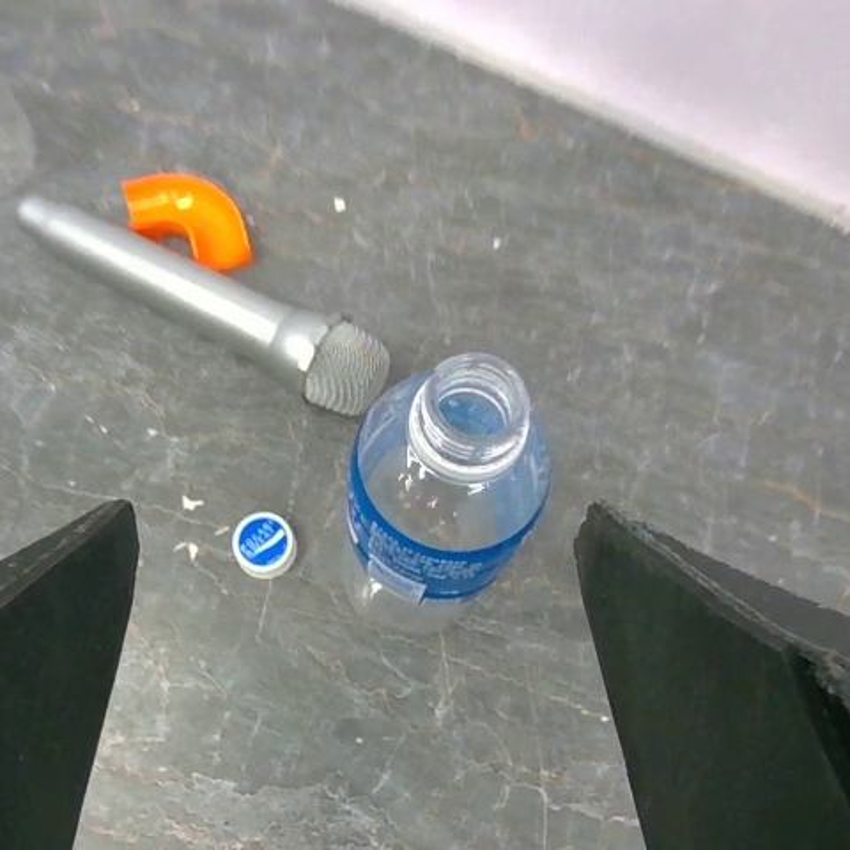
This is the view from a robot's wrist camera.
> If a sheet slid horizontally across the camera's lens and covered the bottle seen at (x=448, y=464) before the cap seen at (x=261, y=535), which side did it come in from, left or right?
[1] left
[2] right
2
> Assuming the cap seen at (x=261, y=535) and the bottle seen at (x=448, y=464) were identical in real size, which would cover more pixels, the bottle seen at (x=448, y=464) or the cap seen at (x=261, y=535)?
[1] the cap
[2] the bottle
2
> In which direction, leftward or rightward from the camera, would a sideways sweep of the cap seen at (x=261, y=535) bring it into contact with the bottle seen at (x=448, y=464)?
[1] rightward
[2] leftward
1
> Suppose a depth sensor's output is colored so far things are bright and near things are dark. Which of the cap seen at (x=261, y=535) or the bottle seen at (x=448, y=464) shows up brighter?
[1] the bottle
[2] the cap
2
